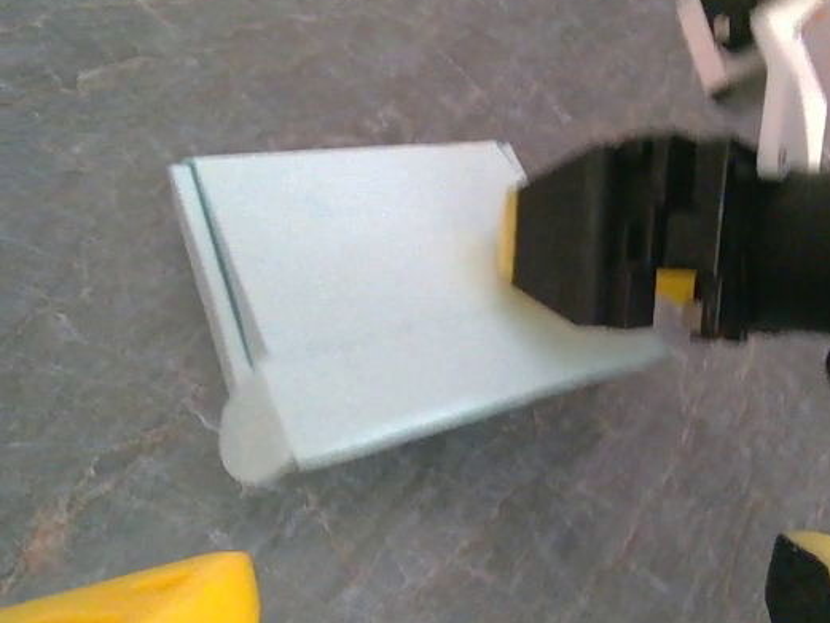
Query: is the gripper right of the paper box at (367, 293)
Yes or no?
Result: yes
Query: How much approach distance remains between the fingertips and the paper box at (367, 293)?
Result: 5.6 inches
